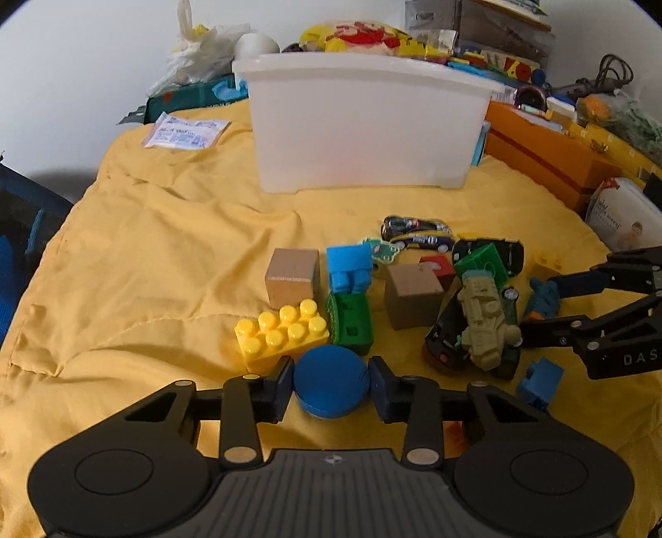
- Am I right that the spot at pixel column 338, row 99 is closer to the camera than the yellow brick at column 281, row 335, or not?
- No
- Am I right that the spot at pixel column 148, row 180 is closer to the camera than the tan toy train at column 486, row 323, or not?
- No
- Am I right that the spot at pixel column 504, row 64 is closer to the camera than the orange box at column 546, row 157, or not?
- No
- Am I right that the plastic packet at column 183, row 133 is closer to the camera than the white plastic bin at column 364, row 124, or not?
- No
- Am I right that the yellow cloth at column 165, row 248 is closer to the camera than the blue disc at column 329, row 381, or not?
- No
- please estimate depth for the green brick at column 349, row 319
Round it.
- 0.18 m
